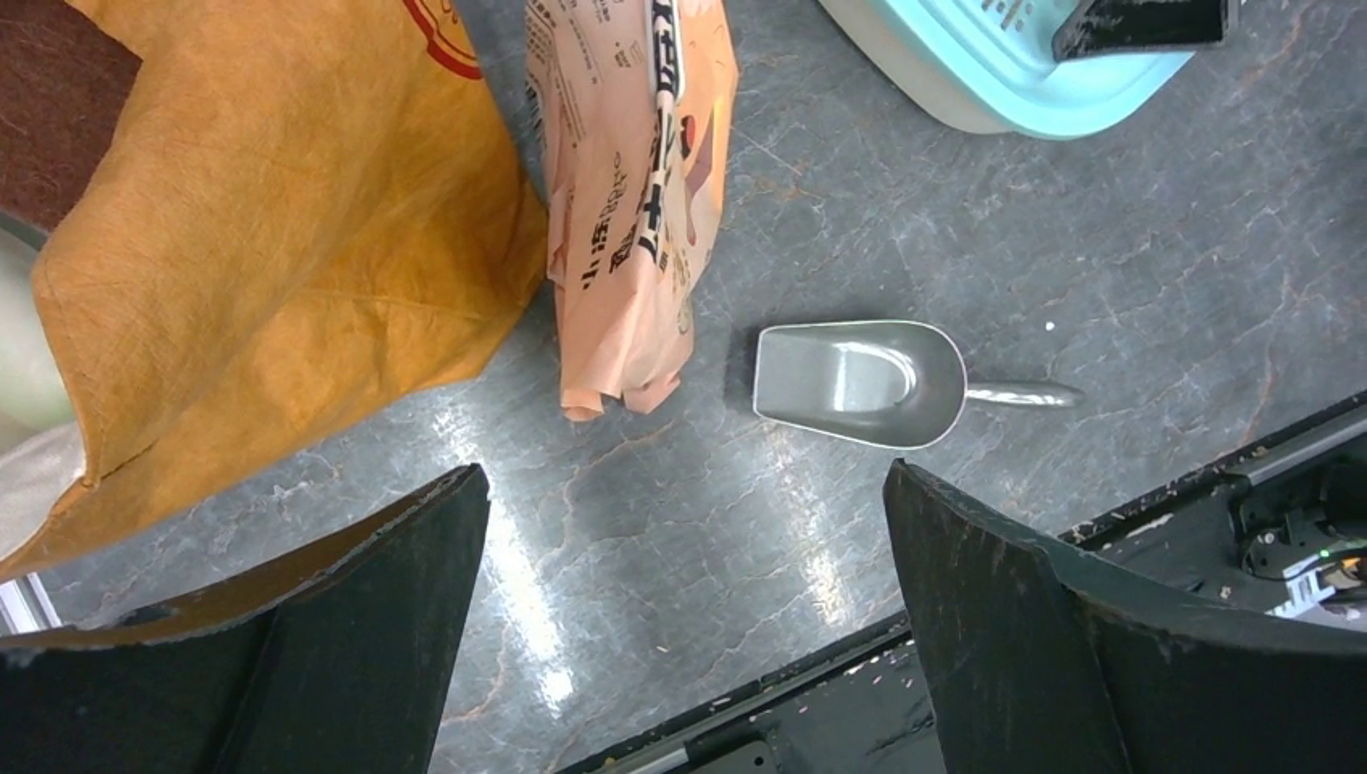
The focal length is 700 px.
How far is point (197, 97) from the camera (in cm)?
17.5
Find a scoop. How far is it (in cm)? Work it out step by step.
Location: (861, 382)
Edge pixels: (918, 323), (918, 447)
Size in pixels = 447 - 323 = 124 px
Actual size ~ 8.0 cm
Distance = focal length * actual size / size in pixels = 700 * 8.0 / 124 = 45.2 cm
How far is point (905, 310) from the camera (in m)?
0.479
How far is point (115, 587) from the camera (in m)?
0.380
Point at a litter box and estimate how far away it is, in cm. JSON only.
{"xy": [961, 52], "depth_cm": 36.9}
